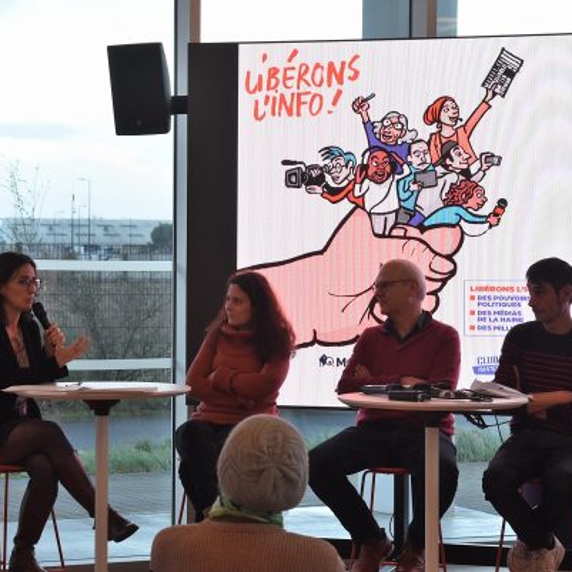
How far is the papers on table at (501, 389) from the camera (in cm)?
471.1
